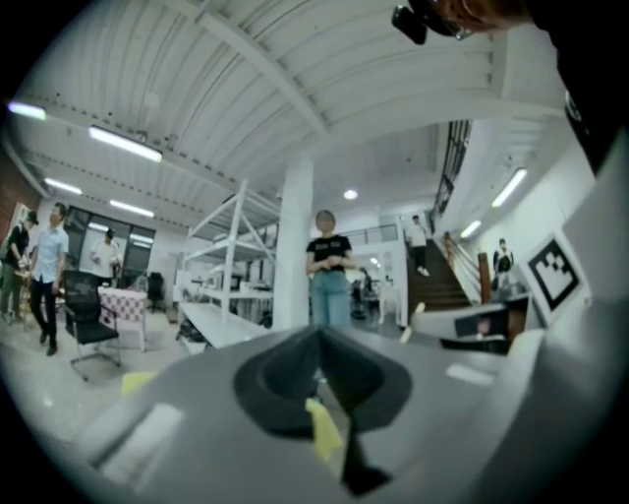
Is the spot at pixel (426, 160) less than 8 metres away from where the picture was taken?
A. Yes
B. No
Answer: A
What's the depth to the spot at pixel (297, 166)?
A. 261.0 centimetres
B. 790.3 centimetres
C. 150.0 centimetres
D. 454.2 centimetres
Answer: C
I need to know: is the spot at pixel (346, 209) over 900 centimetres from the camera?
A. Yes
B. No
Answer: B
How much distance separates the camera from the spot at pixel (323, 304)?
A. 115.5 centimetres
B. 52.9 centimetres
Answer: A
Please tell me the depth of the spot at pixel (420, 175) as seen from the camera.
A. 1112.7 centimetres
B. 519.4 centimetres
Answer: B
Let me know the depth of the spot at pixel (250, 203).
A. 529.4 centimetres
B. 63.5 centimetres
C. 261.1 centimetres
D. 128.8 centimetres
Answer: D
